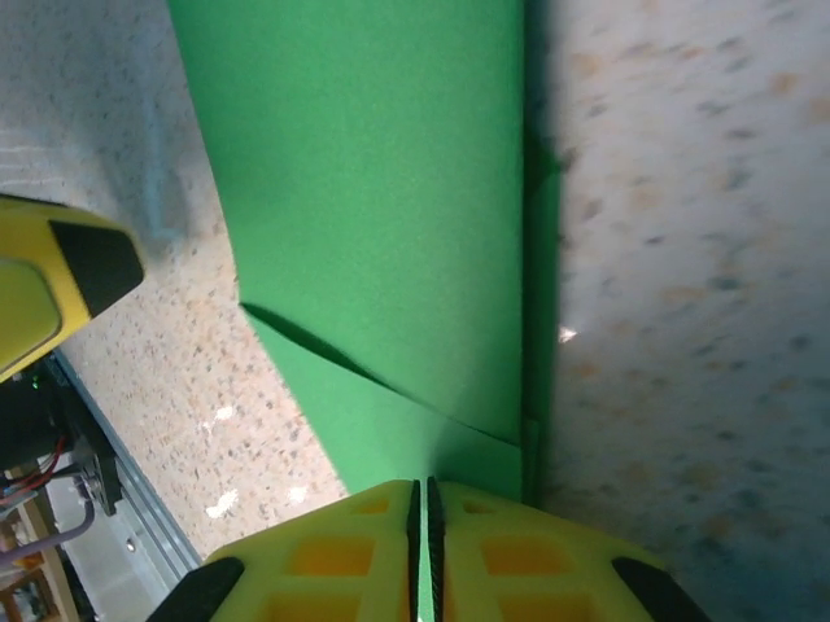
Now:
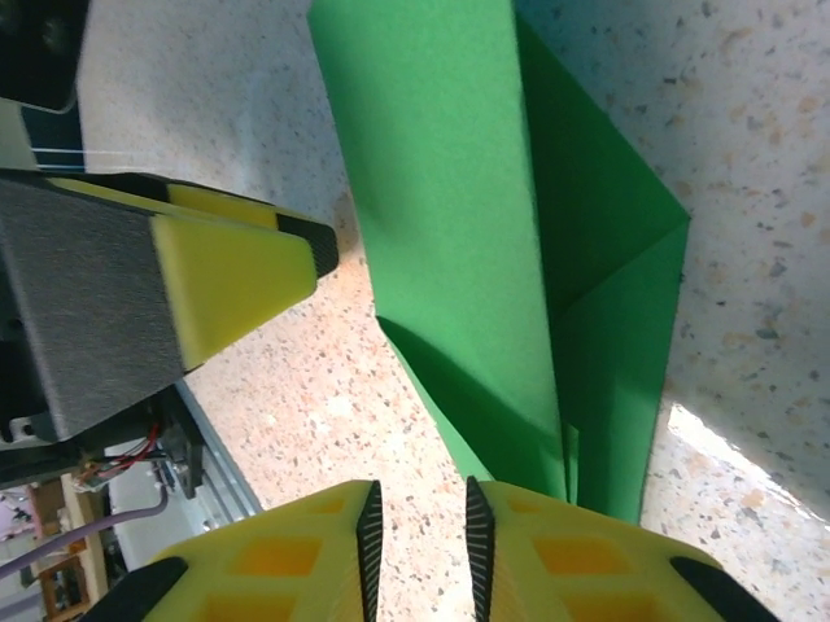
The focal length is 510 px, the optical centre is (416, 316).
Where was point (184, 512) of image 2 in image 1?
[111, 528]
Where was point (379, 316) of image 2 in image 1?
[244, 298]
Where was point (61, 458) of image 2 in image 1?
out of view
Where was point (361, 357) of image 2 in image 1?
[235, 349]
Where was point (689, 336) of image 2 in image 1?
[610, 294]
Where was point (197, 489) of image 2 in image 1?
[117, 504]
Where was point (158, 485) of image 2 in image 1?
[82, 501]
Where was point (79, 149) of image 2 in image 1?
out of view
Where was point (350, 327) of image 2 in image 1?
[219, 313]
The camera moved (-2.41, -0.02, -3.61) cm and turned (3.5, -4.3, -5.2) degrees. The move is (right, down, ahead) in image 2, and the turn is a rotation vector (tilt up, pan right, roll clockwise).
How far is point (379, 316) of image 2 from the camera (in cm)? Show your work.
Match in image 1: (244, 298)
Lens distortion: small
Corrected for the turn = (244, 298) rotated by (-3.5, 4.3, 5.2) degrees = (287, 316)
Shift in x = 287 − 379 = -92 px
Pixels from centre = 287 − 416 = -129 px
Depth = (focal length × move right − pixels from centre × move ahead) ÷ shift = (510 × (-2.41) − (-129) × (-3.61)) ÷ (-92) = (-1229.1 − 465.69) ÷ (-92) = -1694.79 ÷ (-92) = 18.4 cm
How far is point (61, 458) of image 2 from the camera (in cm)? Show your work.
Match in image 1: out of view, so can't triangulate
Estimated depth ≈ 37.4 cm
